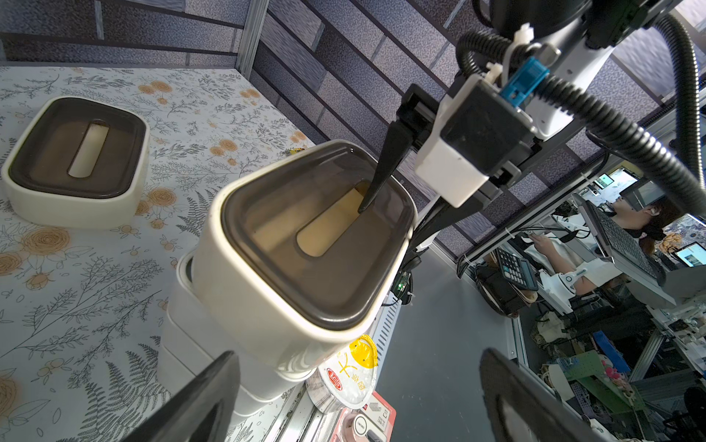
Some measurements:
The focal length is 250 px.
### How far off is the spot at (479, 329) from whoever took this picture (centimetres)? Reply in plain English.
72.2cm, roughly.

### How far is it from the spot at (509, 283) over to the spot at (360, 81) (centimetres)? Reply in plain English.
Approximately 75.7cm.

### Can you tell how far the spot at (360, 81) is from the camera (centimetres)? Reply in plain English.
76.5cm.

### Could you estimate how far the spot at (456, 143) is from the camera (centimetres)? Reply in plain English.
Its depth is about 10.8cm.

### Need depth of the spot at (132, 57) from the camera. Give it in centimetres. Reply in plain English.
It's about 60.7cm away.

